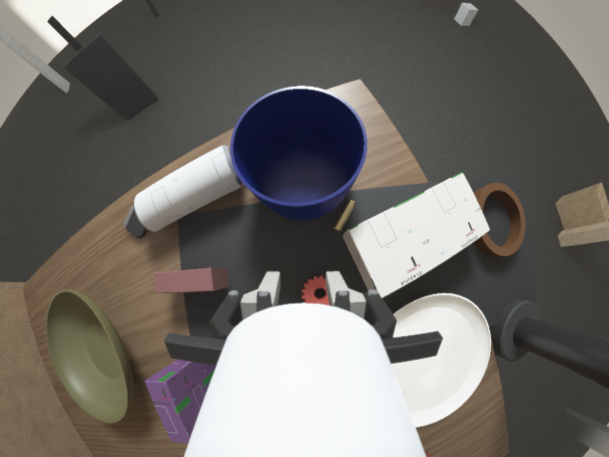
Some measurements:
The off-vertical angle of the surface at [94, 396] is 45°.
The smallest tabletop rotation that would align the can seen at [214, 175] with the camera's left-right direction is 24°.
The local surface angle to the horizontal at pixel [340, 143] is 85°.
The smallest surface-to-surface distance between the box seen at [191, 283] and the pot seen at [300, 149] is 8.3 cm.
